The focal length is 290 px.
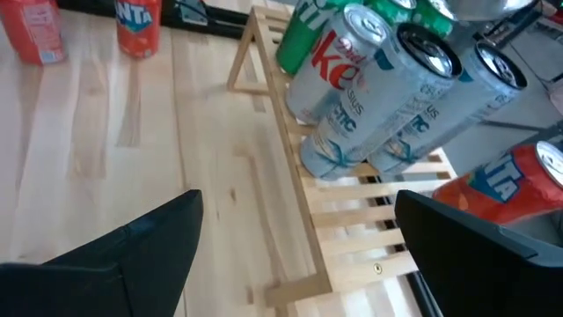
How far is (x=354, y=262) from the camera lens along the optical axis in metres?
0.265

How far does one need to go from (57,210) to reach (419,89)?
0.403m

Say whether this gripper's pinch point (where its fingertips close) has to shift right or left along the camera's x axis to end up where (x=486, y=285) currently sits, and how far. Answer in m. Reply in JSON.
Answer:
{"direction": "right", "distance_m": 0.039}

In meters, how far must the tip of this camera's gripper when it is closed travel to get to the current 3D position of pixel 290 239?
0.343

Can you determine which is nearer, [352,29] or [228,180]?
[352,29]

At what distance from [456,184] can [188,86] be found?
434 millimetres

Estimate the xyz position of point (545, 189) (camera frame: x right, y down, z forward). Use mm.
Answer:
(230, 29, 244)

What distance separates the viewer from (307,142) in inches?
11.34

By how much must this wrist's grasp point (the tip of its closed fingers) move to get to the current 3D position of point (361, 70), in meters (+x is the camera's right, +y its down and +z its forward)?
(0.053, -0.083, 0.109)

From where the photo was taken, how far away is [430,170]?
382 millimetres

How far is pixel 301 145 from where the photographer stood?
1.000ft

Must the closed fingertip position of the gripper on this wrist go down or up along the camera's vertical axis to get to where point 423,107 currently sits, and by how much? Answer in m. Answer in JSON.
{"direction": "up", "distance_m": 0.053}

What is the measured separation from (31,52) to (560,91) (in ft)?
15.924

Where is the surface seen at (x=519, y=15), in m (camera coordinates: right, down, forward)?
(2.308, -1.346, 2.717)

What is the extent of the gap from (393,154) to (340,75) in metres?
0.110

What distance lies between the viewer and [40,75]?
0.414 meters

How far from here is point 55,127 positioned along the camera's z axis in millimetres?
385

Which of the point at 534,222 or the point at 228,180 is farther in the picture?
the point at 534,222

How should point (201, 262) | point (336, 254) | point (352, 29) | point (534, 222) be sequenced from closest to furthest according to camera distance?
point (352, 29), point (336, 254), point (201, 262), point (534, 222)

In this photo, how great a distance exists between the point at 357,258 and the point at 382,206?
0.073 meters

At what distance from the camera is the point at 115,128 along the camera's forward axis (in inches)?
16.45

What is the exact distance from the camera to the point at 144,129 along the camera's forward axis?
435mm

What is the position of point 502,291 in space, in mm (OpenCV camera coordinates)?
(50, 30, 63)

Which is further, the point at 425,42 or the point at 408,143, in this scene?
the point at 408,143

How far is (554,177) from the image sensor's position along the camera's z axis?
9.47 inches

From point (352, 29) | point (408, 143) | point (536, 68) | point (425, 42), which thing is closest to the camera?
point (425, 42)

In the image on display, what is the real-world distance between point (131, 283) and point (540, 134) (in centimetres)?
306.6
